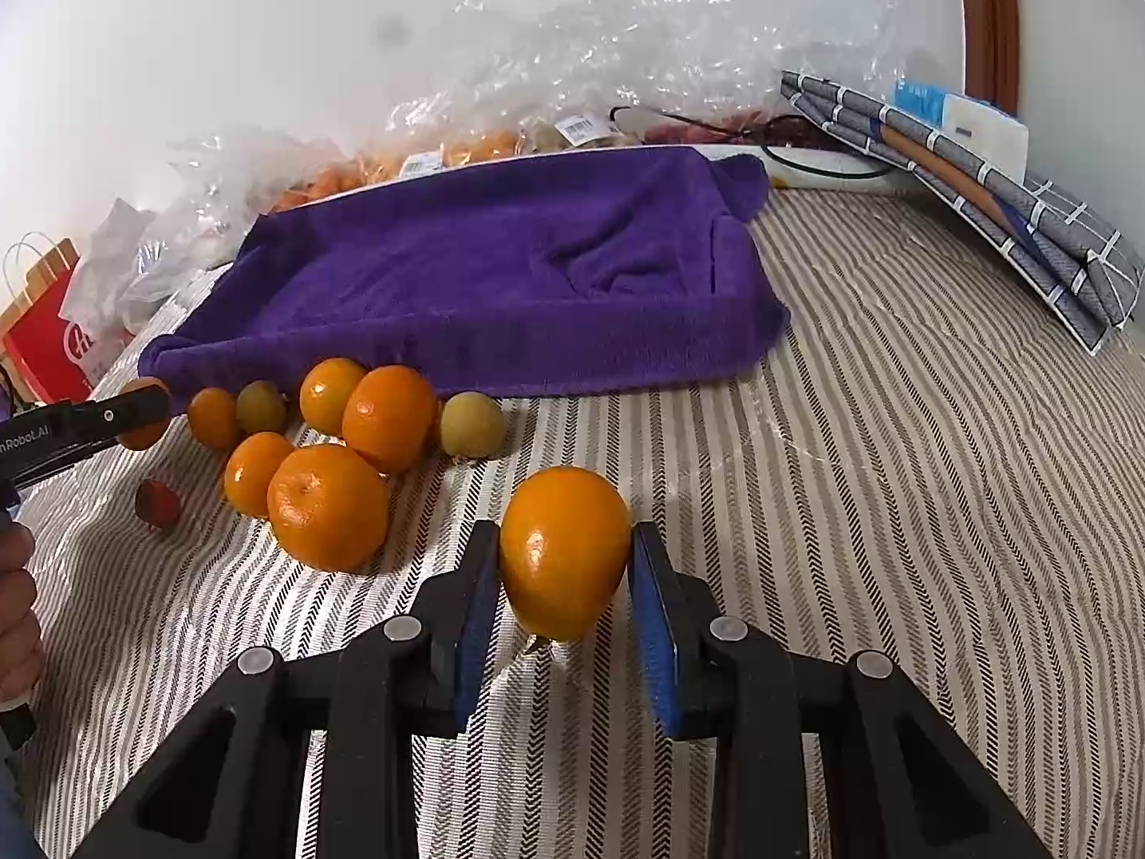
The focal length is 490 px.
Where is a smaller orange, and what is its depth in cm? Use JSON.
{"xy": [563, 549], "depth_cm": 10.2}
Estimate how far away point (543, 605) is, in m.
0.102
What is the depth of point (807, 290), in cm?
22.5
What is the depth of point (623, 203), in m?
0.289
